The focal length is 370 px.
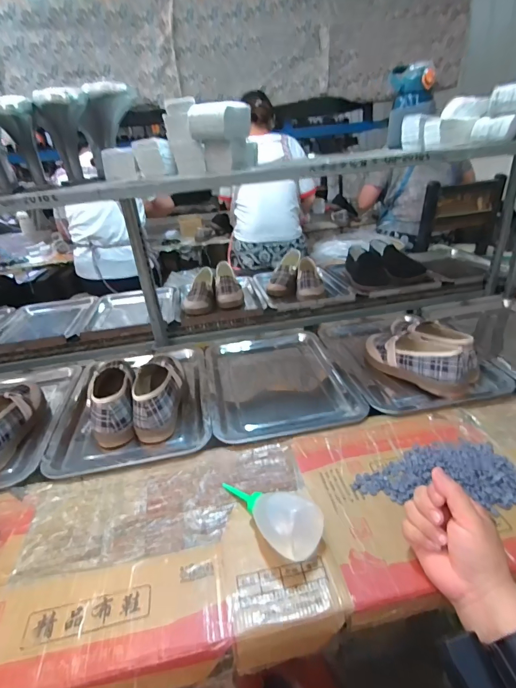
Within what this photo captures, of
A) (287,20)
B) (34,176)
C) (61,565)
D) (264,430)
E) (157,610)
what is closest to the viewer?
(157,610)

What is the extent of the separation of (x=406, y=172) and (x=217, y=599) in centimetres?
216.9

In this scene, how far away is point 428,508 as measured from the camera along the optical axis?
1.294 feet

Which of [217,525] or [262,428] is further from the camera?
[262,428]

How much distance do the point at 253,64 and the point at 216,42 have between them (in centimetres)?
22.9

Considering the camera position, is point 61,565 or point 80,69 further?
point 80,69

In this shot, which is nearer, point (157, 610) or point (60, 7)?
point (157, 610)

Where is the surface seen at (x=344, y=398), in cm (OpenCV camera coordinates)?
(16.1, 10.1, 69.3)

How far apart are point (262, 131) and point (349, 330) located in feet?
4.894

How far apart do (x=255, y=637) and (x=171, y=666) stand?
0.084 metres

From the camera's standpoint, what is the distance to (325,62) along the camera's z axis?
7.182 ft

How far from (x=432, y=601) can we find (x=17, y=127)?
3.672 ft

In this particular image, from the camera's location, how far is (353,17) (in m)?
2.082

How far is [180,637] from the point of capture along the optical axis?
1.213 feet

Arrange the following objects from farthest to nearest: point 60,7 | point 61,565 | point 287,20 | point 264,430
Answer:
point 287,20 > point 60,7 > point 264,430 > point 61,565

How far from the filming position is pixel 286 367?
2.802 feet

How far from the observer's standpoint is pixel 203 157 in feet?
2.391

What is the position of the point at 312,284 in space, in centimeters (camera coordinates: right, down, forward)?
(16.9, -18.5, 115.5)

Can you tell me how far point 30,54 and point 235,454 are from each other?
7.754 ft

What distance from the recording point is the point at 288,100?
7.240 feet

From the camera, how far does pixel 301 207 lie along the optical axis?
2.069 metres

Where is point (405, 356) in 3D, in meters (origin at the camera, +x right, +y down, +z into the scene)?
(0.279, 0.024, 0.700)

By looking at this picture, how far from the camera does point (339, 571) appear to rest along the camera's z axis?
409 mm
